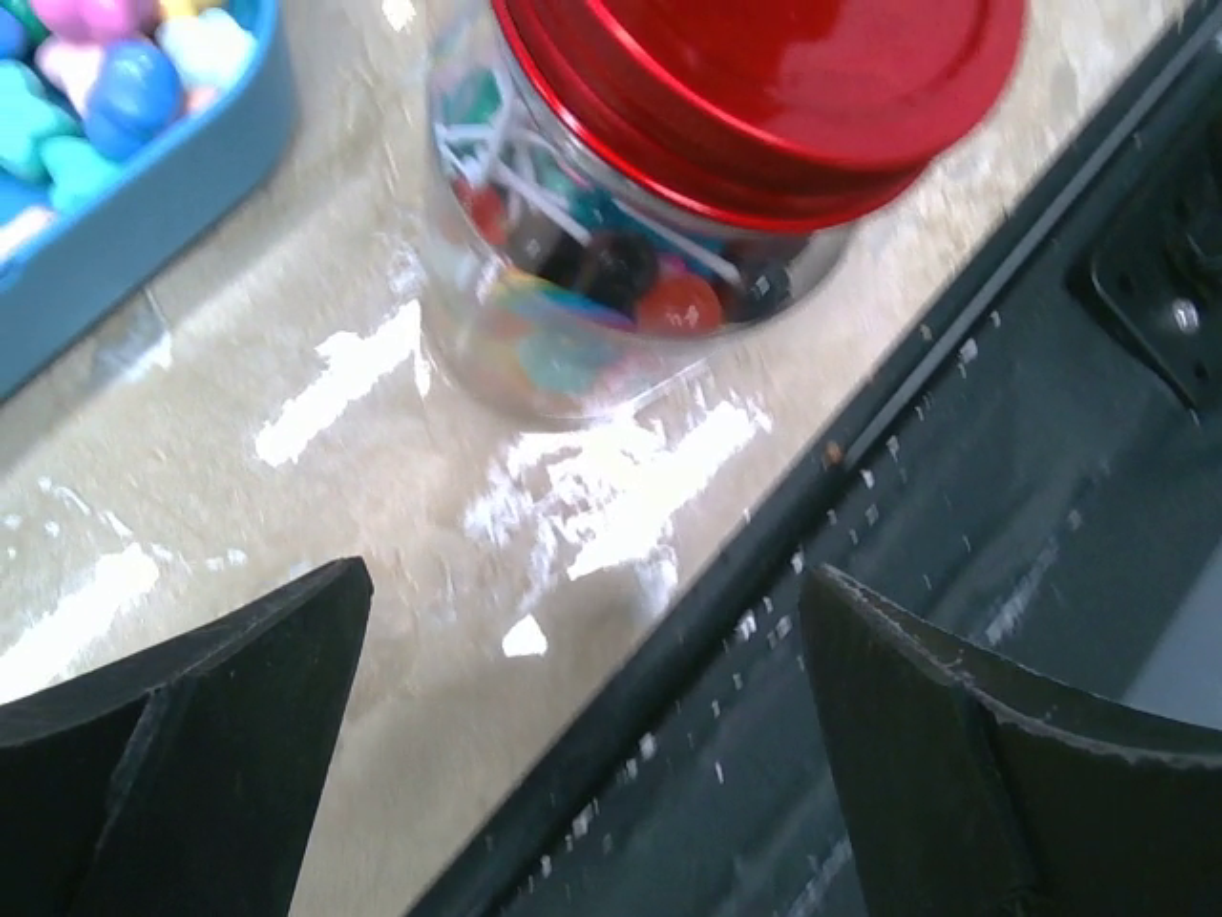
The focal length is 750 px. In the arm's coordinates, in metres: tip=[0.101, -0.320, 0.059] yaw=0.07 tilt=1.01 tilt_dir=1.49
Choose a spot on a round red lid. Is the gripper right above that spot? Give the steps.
Round red lid: pixel (774, 115)
Going straight down, the gripper lands at: (546, 585)
Offset right in the image ≈ 0.002 m
Offset up in the image ≈ 0.048 m
Image right, in the arm's axes = (cos(yaw), sin(yaw)) = (cos(0.07), sin(0.07)) = (0.998, 0.070)
Image up, in the arm's axes = (-sin(yaw), cos(yaw)) = (-0.070, 0.998)
Move = offset right × image right + offset up × image up = 0.002 × (0.998, 0.070) + 0.048 × (-0.070, 0.998) = (-0.001, 0.048) m
Target = tip + move = (0.101, -0.320) + (-0.001, 0.048) = (0.100, -0.272) m
Distance to move = √((-0.001)² + 0.048²) = 0.048 m
Lined up (within 0.02 m)? 0.048 ≥ 0.02, so no
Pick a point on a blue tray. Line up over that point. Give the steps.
Blue tray: pixel (62, 281)
Going straight down, the gripper lands at: (546, 585)
Offset right in the image ≈ -0.102 m
Offset up in the image ≈ 0.058 m
Image right, in the arm's axes = (cos(yaw), sin(yaw)) = (cos(0.07), sin(0.07)) = (0.998, 0.070)
Image up, in the arm's axes = (-sin(yaw), cos(yaw)) = (-0.070, 0.998)
Move = offset right × image right + offset up × image up = -0.102 × (0.998, 0.070) + 0.058 × (-0.070, 0.998) = (-0.106, 0.051) m
Target = tip + move = (0.101, -0.320) + (-0.106, 0.051) = (-0.005, -0.269) m
Distance to move = √((-0.106)² + 0.051²) = 0.118 m
Lined up already (within 0.02 m)? 0.118 ≥ 0.02, so no
